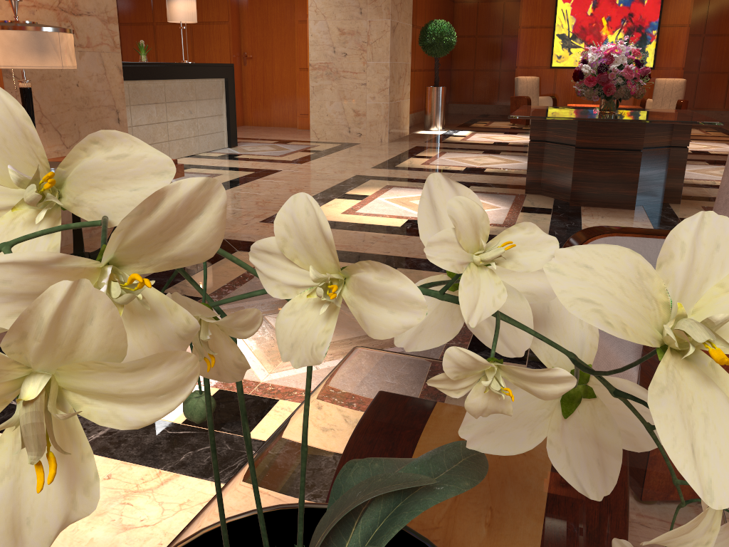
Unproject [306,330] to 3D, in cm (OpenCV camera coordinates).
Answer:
(-3, 4, 33)

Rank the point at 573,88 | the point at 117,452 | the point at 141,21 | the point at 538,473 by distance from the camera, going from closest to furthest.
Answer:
the point at 538,473 → the point at 117,452 → the point at 141,21 → the point at 573,88

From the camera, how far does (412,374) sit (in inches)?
52.7

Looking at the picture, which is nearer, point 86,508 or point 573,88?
point 86,508

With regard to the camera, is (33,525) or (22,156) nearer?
(33,525)

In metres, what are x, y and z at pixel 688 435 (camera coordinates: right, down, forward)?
(0.14, 0.08, 0.27)

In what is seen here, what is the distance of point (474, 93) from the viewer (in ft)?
52.0

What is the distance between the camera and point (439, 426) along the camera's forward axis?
115 cm

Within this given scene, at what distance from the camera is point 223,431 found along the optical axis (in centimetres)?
201

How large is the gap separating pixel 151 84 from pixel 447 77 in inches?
381

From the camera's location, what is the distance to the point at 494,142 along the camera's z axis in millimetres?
9966

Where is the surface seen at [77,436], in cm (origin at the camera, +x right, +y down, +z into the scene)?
(-13, 8, 28)

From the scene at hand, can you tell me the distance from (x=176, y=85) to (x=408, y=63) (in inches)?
169

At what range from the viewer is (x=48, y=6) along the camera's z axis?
3735 millimetres

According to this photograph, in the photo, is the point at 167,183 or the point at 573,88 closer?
the point at 167,183

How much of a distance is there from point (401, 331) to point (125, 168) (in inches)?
7.4

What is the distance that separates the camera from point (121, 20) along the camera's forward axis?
12096mm

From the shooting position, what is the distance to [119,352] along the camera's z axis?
252mm

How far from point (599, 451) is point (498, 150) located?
8.75m

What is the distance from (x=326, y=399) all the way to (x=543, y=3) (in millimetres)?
13289

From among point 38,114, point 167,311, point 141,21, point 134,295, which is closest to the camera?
point 134,295

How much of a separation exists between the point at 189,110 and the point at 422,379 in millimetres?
7347

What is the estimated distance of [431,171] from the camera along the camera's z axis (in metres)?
7.10
